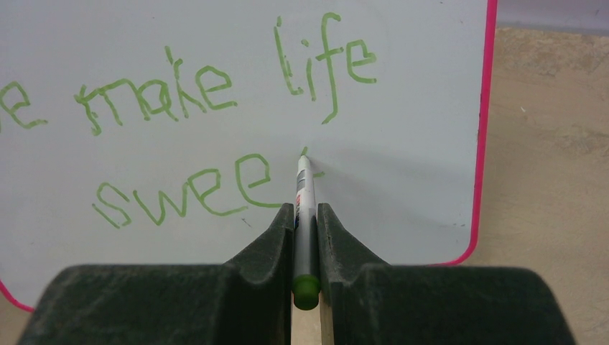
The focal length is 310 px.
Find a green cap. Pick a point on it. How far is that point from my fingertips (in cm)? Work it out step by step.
Where the fingertips would meet: at (307, 209), depth ≈ 15.0 cm
Green cap: at (305, 285), depth ≈ 9.5 cm
Ahead = object depth − fingertip depth = 9.5 − 15.0 = -5.5 cm
Right of the fingertips ≈ 0.0 cm
Down from the fingertips ≈ 1.8 cm
Distance = √(ahead² + right² + down²) = √((-5.5)² + 0.0² + 1.8²) = 5.8 cm
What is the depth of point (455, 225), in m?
0.242
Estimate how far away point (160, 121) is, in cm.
21.2
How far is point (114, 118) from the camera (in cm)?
21.2
